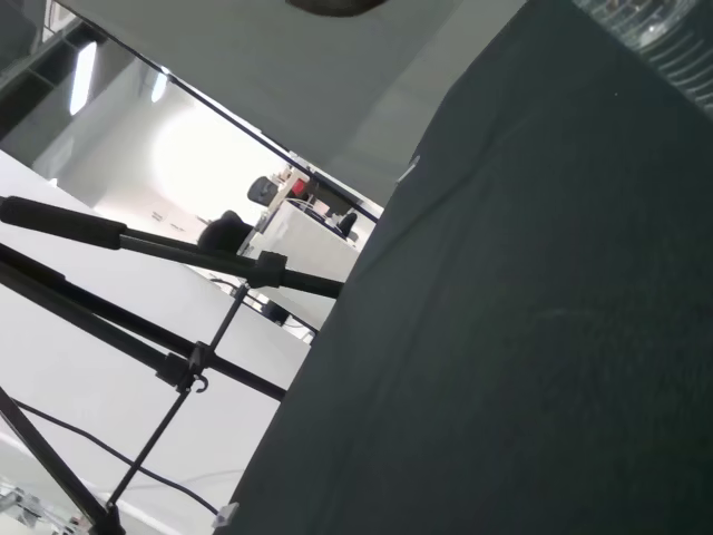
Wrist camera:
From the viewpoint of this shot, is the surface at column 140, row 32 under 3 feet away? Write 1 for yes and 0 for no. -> 0
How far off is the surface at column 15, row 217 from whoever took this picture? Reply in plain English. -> Measured from the camera, the surface at column 15, row 217 is 2.3 feet away.
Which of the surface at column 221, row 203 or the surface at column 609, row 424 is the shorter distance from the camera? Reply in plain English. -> Of the surface at column 221, row 203 and the surface at column 609, row 424, the shallower in depth is the surface at column 609, row 424.
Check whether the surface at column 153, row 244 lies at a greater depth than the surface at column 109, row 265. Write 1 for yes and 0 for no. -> 0
